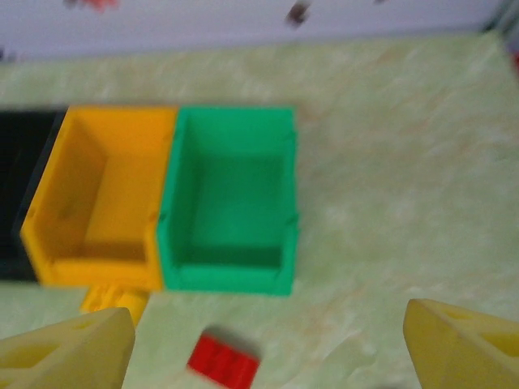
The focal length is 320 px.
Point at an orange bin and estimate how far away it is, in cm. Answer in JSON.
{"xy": [89, 227], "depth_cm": 35.7}
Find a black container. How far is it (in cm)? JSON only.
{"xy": [27, 131], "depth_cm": 36.3}
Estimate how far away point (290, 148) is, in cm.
30.5
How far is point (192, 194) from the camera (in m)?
0.352
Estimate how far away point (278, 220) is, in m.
0.353
